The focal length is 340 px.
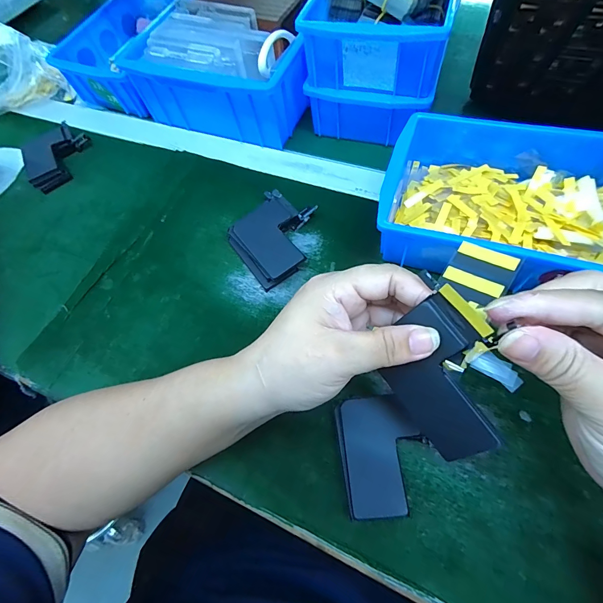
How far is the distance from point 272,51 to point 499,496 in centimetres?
47.0

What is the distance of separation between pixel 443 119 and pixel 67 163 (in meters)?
0.456

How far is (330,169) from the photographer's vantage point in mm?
383

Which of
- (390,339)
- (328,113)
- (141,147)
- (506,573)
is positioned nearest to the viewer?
(390,339)

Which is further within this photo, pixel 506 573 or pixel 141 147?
pixel 141 147

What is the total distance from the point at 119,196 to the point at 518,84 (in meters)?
0.454

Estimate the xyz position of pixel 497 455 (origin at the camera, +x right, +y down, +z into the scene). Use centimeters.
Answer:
(14.0, 10.9, 24.6)

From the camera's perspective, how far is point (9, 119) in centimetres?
49.8

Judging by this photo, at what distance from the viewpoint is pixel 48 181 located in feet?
1.342

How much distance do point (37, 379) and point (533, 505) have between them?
1.336ft

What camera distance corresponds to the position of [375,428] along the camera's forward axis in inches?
9.75

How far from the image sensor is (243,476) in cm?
25.8

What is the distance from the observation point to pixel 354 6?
32.0 centimetres

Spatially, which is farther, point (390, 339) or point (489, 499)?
point (489, 499)

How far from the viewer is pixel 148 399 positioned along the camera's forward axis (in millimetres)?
209

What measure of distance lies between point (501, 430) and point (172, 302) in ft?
0.973

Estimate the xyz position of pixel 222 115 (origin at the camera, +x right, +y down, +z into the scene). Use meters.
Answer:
(-0.092, -0.217, 0.388)

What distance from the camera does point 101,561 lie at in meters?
0.901

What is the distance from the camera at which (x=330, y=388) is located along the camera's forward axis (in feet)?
0.567

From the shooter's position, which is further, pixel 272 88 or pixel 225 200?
pixel 225 200

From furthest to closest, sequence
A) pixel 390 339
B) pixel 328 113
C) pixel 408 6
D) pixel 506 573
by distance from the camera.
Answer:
pixel 328 113 > pixel 408 6 > pixel 506 573 > pixel 390 339

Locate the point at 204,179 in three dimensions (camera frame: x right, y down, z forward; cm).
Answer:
(-11.4, -14.3, 39.3)

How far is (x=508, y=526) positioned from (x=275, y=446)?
16.5cm
